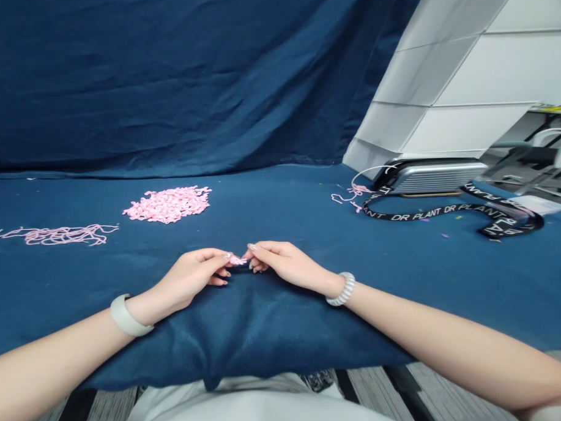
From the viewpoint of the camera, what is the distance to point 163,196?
17.41 inches

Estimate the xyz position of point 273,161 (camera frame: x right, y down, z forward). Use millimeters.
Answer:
(-29, -235, 716)

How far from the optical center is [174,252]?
1.038ft

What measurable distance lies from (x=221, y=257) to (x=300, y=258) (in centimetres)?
10.6

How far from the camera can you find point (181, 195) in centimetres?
45.9

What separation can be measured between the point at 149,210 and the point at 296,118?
21.49 inches

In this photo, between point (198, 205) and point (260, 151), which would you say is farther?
point (260, 151)

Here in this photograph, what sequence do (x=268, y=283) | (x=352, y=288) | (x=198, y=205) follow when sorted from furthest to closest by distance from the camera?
(x=198, y=205), (x=268, y=283), (x=352, y=288)

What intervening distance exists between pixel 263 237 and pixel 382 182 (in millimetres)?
375

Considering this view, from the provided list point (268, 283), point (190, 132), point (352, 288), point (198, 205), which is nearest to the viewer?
point (352, 288)

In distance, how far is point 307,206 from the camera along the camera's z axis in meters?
0.508

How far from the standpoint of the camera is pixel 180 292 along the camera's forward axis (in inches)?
7.99

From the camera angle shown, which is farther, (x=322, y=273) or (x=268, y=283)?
(x=268, y=283)

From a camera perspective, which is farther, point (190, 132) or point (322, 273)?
point (190, 132)

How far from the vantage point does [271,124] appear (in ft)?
1.871

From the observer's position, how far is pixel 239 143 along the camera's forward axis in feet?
1.916

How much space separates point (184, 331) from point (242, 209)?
32.4 centimetres

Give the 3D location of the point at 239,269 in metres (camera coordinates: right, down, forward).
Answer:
(-0.067, 0.130, 0.311)

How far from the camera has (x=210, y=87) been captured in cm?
47.4

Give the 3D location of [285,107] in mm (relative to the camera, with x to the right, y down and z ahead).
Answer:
(10, -376, 548)

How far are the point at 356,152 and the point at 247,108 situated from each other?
1.357ft

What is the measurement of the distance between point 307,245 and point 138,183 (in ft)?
1.837

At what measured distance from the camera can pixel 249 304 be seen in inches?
10.16
